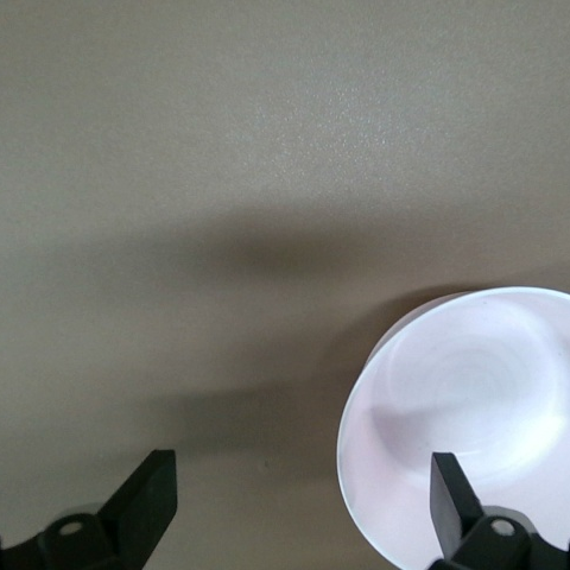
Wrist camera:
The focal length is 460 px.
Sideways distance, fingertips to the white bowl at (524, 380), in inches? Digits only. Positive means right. +3.8
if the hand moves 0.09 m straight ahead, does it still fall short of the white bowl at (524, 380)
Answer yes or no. no
